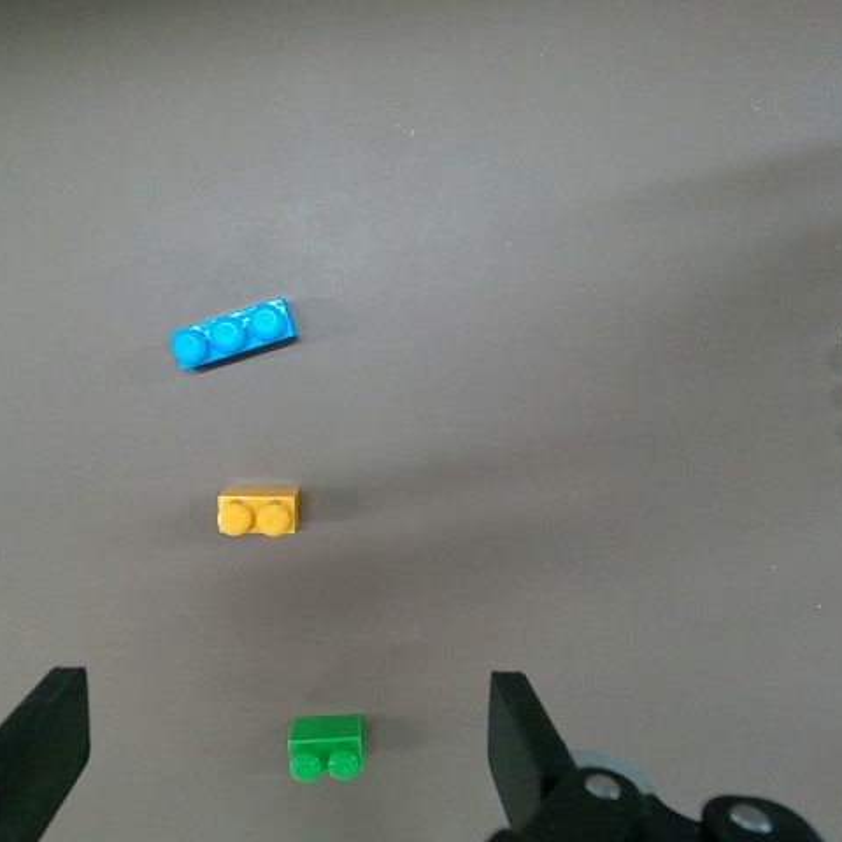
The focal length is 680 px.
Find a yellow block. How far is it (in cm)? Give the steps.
Location: (253, 509)
Edge pixels: (218, 511), (297, 511)
Apparent size = 297 - 218 = 79 px
True size ≈ 6.3 cm
Distance = focal length × true size / apparent size = 680 × 6.3 / 79 = 54.2 cm
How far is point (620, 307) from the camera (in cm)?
56.0
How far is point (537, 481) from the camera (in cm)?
58.1
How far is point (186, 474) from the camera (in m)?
0.587
